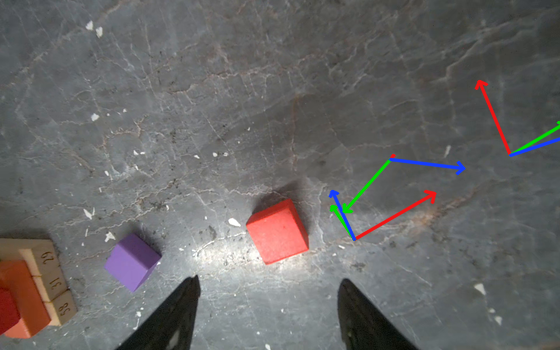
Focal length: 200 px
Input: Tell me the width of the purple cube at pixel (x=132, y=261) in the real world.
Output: about 3.2 cm
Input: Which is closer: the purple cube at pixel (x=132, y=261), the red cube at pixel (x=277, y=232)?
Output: the red cube
